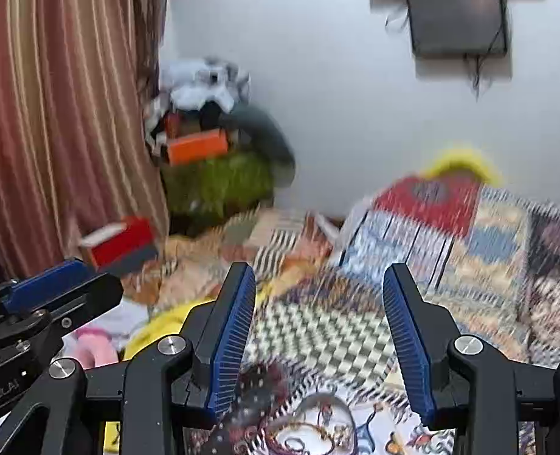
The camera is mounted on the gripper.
Note to self: check how much farther the point at [117, 250] is from the camera than the heart-shaped box at [312, 440]. (in meters) Answer: 0.91 m.
Depth to the point at [12, 274], please. (in meters) Answer: 1.49 m.
Let me know the depth of the point at [193, 85]. (in meters) Answer: 1.72 m.
